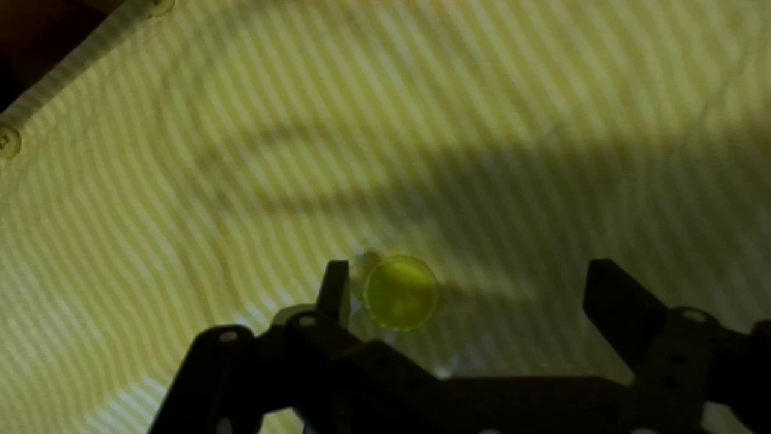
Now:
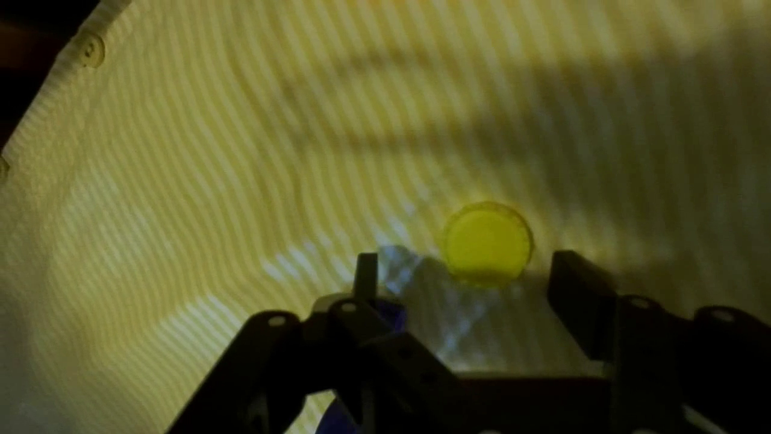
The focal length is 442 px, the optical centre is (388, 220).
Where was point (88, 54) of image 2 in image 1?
[1, 146]
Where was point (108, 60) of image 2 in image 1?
[25, 151]
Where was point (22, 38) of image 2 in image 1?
out of view
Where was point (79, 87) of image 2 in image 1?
out of view
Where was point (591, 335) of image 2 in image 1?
on the gripper
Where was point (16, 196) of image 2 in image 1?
out of view
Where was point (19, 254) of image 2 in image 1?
out of view
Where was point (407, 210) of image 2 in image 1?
hidden
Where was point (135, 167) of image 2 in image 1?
[60, 258]
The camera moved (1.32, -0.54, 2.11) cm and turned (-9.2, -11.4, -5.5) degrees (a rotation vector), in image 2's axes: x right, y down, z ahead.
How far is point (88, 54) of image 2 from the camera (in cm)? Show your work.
In image 1: (1, 146)
Lens distortion: small
Corrected for the turn = (1, 146) rotated by (9.2, 11.4, 5.5) degrees = (133, 56)
Parallax in x = 133 - 88 = 45 px
Pixels from centre = 133 - 388 = -255 px
Depth = (focal length * move right - pixels from centre * move ahead) / parallax = (442 * 1.32 - (-255) * 2.11) / 45 = (583.44 - (-538.05)) / 45 = 1121.49 / 45 = 24.9 cm
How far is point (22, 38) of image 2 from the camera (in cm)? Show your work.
In image 1: out of view, so can't triangulate
Depth ~ 23.9 cm
